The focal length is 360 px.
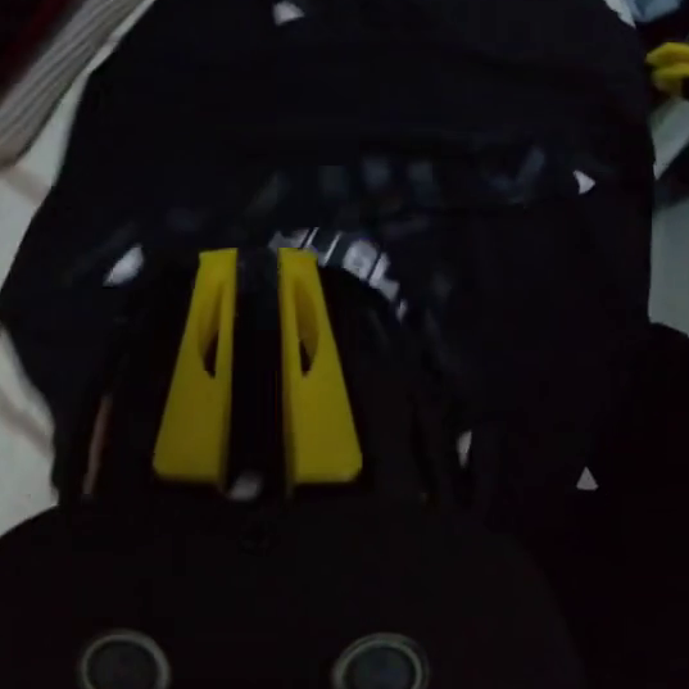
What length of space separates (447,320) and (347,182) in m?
0.14

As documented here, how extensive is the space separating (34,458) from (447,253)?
43.3cm

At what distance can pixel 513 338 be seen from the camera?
1.050 ft

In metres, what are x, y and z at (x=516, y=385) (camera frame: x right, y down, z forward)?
(0.156, 0.042, 0.320)

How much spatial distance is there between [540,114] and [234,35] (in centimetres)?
34.3

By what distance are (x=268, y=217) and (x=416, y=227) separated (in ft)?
0.42

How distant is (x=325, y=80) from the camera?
0.925ft

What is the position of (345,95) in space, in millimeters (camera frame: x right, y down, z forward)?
(13, -225, 285)

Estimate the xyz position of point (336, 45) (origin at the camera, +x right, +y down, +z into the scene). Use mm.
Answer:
(11, -294, 284)

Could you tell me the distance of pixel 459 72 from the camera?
0.30 m

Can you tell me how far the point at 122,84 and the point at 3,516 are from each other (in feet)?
1.62

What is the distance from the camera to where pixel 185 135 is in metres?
0.26

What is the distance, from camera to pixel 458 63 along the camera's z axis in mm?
302

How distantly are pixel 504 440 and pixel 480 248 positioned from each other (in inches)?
6.68

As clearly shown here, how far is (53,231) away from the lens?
0.802ft

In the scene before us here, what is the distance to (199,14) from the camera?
0.26 metres

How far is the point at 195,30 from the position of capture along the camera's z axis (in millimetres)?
259

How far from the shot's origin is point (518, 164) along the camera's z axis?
0.32m
